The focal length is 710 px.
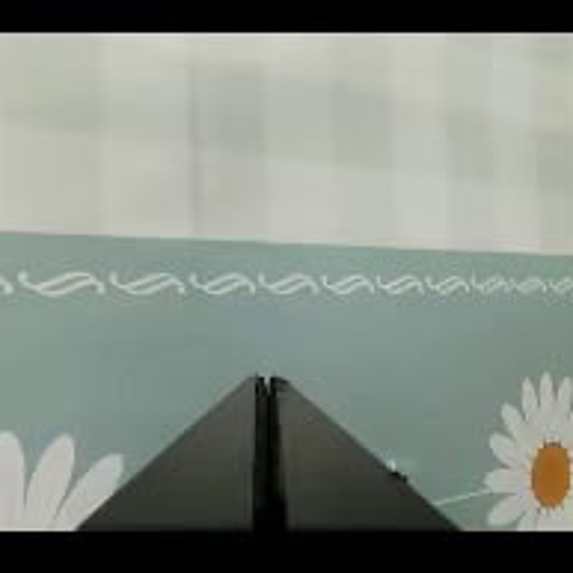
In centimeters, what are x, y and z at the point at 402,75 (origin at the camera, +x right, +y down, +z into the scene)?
(6.1, -11.1, 37.6)

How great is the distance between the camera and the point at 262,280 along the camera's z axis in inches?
12.60

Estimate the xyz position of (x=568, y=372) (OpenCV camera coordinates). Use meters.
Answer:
(0.174, 0.053, 0.442)

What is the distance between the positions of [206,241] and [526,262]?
0.21 meters

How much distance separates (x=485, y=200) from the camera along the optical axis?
1.337 ft

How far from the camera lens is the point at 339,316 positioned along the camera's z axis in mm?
344

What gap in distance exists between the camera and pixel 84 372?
0.27 meters

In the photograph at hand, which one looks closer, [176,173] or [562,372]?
[176,173]

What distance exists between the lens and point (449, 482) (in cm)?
37.8

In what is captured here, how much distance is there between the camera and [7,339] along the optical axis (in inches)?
10.08

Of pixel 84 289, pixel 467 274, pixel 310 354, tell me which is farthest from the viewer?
pixel 467 274

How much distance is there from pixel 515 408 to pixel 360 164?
171 millimetres

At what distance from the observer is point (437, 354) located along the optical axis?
37.9 cm

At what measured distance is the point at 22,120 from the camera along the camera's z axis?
0.26 m

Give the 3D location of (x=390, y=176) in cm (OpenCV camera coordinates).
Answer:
(5.3, -5.6, 36.8)

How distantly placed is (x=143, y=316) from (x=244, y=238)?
0.193 feet

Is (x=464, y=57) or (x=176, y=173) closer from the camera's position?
(x=176, y=173)

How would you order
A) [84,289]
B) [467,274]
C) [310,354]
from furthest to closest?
[467,274], [310,354], [84,289]

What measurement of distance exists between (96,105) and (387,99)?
0.514ft

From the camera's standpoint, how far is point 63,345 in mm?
267

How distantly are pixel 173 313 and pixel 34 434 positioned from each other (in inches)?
2.83

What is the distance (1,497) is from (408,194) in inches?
9.42
